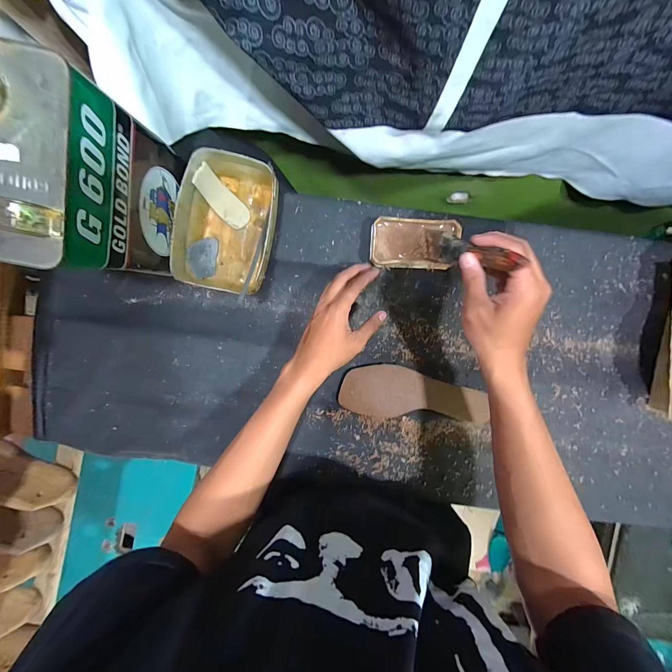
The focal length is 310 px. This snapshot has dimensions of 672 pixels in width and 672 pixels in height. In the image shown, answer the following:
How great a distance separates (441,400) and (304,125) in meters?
0.597

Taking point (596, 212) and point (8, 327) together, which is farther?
point (596, 212)

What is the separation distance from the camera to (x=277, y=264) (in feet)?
1.636

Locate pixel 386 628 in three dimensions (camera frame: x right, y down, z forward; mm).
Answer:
(35, 205, 219)

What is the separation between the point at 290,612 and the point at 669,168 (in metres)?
0.918

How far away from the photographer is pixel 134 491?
0.825 m

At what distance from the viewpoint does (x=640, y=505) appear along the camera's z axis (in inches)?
20.62

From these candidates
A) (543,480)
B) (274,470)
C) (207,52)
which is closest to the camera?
(543,480)

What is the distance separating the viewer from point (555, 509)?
308 mm

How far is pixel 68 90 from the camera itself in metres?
0.241

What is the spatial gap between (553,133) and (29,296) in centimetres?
95.7

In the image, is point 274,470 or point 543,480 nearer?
point 543,480

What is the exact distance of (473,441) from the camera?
0.523 meters

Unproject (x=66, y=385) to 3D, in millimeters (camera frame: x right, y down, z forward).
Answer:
(-435, 80, 505)

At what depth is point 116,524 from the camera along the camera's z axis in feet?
2.681

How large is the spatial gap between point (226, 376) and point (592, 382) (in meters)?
0.603

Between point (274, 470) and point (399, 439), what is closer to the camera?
point (274, 470)

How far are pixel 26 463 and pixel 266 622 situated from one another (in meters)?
0.573

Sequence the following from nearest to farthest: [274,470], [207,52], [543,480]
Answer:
[543,480] < [274,470] < [207,52]

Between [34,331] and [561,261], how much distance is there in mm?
848

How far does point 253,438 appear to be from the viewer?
0.377m

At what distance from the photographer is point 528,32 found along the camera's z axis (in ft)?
1.078

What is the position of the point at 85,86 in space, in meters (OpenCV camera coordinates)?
(-0.204, -0.203, 0.255)
